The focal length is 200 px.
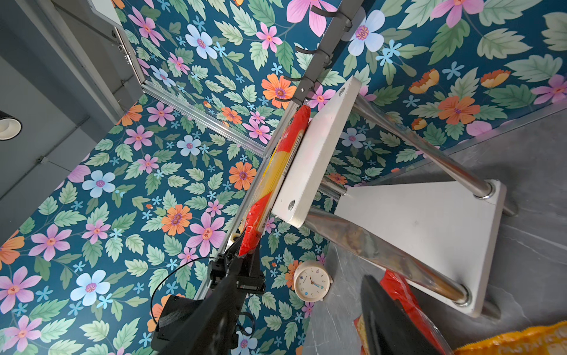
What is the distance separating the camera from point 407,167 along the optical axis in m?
0.64

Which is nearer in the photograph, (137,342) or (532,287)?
(532,287)

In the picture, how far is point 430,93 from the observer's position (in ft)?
1.44

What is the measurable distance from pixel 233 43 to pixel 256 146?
1.423 ft

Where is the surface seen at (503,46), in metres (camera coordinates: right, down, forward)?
(0.347, -0.198, 0.333)

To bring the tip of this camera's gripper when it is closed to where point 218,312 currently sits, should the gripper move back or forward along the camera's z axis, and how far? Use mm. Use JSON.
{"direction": "back", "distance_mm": 23}

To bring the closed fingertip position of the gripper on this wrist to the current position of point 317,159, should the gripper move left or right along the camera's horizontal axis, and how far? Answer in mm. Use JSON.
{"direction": "right", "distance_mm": 26}

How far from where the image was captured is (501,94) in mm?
387

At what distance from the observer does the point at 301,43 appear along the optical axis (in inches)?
17.64

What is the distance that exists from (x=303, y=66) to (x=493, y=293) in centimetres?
54.6

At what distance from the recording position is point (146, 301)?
2.070 ft

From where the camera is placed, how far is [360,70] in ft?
1.50

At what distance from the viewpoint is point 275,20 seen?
1.396 ft

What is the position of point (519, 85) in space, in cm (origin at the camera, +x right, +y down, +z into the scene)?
(41.0, -14.9, 36.4)

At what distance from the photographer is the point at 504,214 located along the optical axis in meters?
0.34

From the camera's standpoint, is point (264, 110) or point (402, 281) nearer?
point (402, 281)

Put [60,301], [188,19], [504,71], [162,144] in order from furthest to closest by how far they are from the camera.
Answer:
[162,144]
[60,301]
[188,19]
[504,71]

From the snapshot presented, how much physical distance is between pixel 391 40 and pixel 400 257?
37.1cm

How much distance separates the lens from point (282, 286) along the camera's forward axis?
79.0 cm

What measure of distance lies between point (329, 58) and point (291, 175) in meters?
0.26

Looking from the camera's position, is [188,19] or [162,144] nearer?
[188,19]

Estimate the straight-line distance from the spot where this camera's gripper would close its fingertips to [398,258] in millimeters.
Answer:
224

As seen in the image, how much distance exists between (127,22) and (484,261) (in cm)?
96.1

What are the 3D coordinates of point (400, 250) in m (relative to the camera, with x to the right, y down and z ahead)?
(0.139, 0.099, 0.267)

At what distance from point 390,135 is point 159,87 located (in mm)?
884

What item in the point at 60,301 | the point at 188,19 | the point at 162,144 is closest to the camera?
the point at 188,19

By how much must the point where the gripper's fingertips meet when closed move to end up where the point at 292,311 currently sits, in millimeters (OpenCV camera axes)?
(-17, 461, 682)
